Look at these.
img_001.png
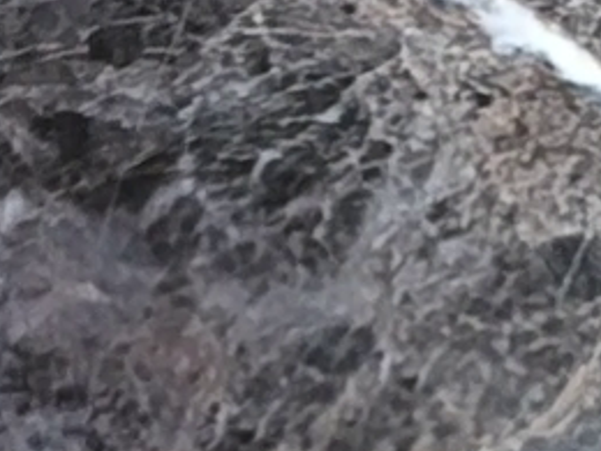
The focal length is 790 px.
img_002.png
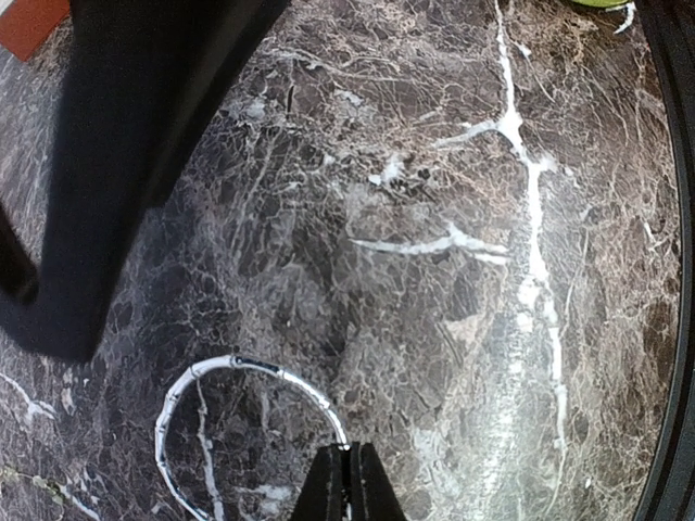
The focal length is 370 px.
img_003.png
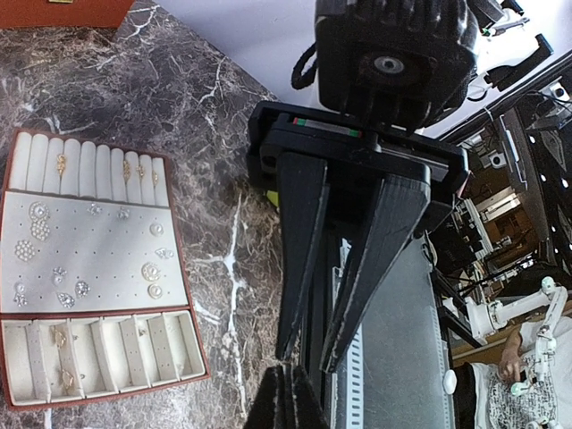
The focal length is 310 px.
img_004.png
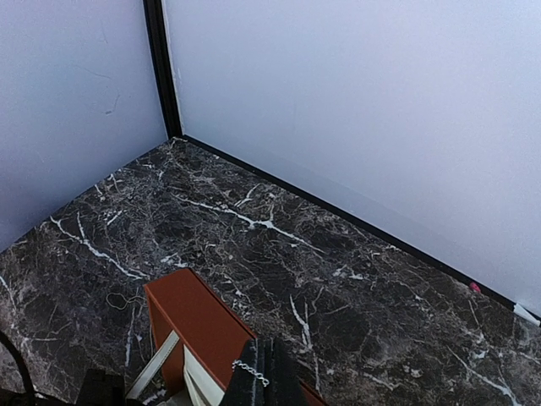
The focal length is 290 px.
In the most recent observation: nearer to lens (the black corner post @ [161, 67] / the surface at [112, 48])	The surface at [112, 48]
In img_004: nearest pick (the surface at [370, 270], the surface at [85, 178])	The surface at [370, 270]
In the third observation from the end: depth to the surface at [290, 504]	149 mm
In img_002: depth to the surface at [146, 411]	165 mm
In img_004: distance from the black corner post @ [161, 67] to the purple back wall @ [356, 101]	451 mm
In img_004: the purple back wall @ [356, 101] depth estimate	375 mm
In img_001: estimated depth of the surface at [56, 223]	86 mm
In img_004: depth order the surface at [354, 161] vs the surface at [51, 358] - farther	The surface at [354, 161]
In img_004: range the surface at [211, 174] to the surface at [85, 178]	303 mm
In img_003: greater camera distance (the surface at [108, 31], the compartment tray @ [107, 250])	The surface at [108, 31]
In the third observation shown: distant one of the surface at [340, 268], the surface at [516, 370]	The surface at [516, 370]
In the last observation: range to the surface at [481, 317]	316 mm
